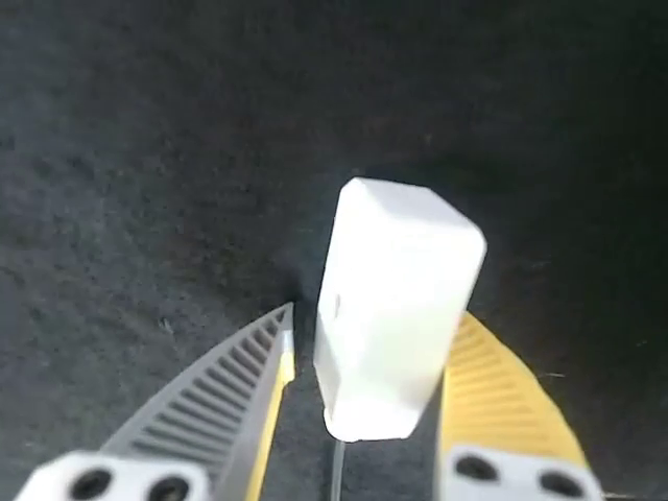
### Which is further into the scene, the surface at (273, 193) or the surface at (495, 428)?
the surface at (273, 193)

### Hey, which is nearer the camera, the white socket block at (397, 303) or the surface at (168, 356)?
the white socket block at (397, 303)

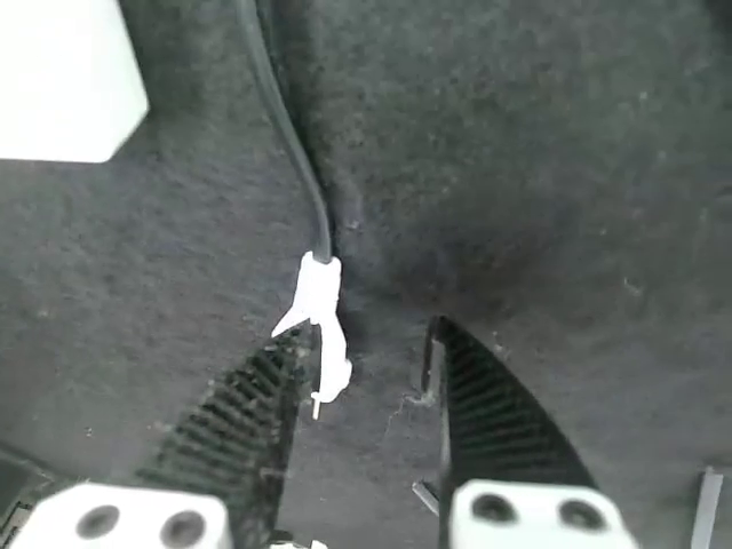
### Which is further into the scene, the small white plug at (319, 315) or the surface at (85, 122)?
the small white plug at (319, 315)

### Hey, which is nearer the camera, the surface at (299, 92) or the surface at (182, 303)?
the surface at (299, 92)

